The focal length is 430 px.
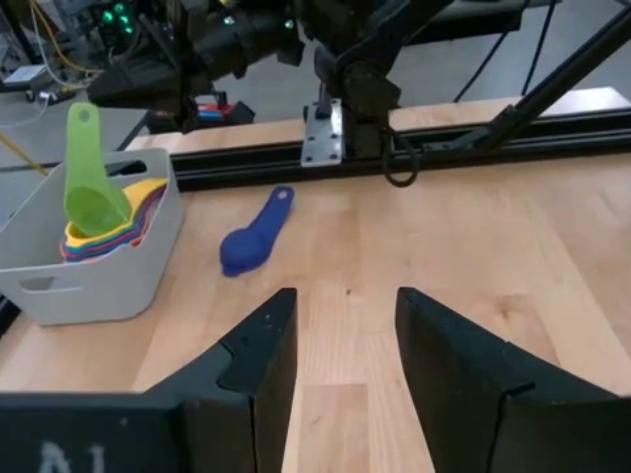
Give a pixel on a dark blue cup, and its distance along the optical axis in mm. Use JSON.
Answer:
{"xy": [251, 243], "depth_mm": 427}

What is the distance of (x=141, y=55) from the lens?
36.0 cm

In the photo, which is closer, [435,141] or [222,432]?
[222,432]

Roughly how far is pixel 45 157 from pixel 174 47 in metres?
2.917

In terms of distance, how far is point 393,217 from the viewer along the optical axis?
458 millimetres

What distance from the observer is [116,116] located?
10.124 feet

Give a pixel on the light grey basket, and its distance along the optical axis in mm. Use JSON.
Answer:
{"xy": [80, 284], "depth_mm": 354}

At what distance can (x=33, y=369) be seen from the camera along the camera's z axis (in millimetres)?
364

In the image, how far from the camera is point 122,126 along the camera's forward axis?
2921mm

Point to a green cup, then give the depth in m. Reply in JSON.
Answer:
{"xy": [93, 197], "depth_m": 0.369}

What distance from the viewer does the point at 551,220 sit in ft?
1.382

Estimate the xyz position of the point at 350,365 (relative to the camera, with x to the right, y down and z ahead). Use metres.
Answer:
(0.027, 0.100, 0.328)

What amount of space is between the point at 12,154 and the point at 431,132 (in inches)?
129.45

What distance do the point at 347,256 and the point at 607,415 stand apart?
1.247ft

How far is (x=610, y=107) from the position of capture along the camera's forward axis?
1.833 feet

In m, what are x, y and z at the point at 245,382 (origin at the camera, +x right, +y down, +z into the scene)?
(-0.010, 0.021, 0.062)

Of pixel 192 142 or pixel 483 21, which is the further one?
pixel 483 21

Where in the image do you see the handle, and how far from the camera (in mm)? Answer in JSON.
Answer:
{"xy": [80, 132], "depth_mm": 349}

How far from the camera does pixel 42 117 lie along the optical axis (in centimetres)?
328.2

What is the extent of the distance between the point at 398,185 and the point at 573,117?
239mm

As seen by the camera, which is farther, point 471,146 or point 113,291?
point 471,146
